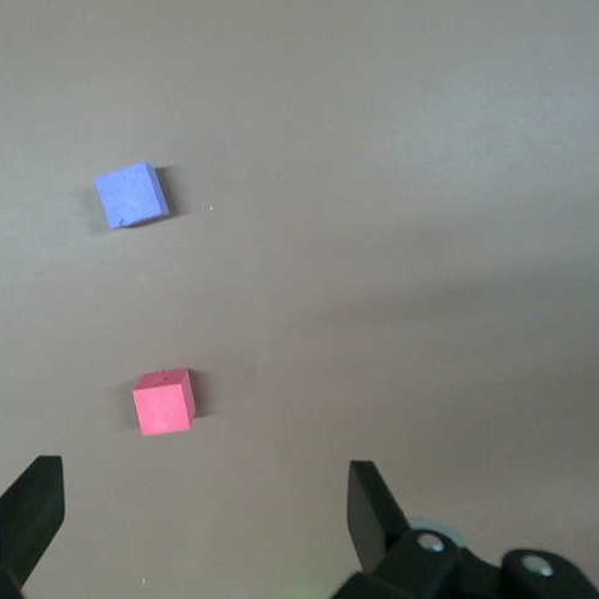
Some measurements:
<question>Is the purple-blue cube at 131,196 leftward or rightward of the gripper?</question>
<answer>From what I can see, left.</answer>
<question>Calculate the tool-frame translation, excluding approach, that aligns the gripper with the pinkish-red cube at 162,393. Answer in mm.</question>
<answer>In the gripper frame, pointing the fingers straight at the pinkish-red cube at 162,393 calls for a shift of 79 millimeters to the left and 80 millimeters down.</answer>
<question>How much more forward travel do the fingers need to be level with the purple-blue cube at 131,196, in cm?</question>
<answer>About 38.6 centimeters along the axis.</answer>
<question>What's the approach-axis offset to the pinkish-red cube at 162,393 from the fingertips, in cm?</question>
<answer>Around 40.7 centimeters forward.</answer>
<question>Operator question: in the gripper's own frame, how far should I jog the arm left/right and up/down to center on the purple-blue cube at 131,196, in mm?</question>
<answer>The gripper should go 107 millimeters to the left and 149 millimeters up.</answer>
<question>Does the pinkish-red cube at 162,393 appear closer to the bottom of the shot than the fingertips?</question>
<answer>No.</answer>
